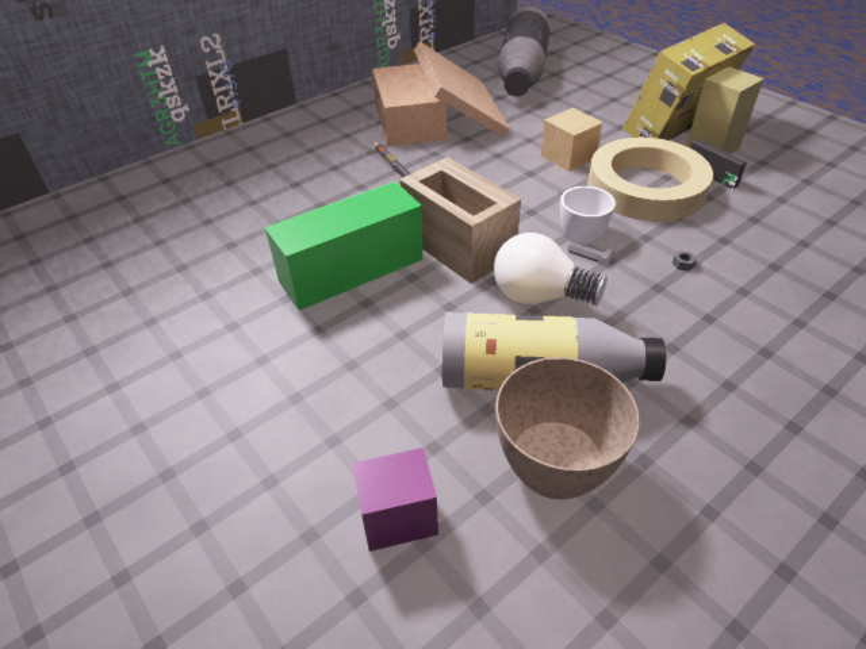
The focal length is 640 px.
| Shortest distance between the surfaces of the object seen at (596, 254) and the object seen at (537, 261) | 0.043 m |
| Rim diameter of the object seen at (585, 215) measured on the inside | 0.043 m |
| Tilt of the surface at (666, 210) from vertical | 0 degrees |
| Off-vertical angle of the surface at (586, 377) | 6 degrees |
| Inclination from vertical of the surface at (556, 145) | 0 degrees |
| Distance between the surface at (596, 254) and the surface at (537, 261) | 0.095 m |
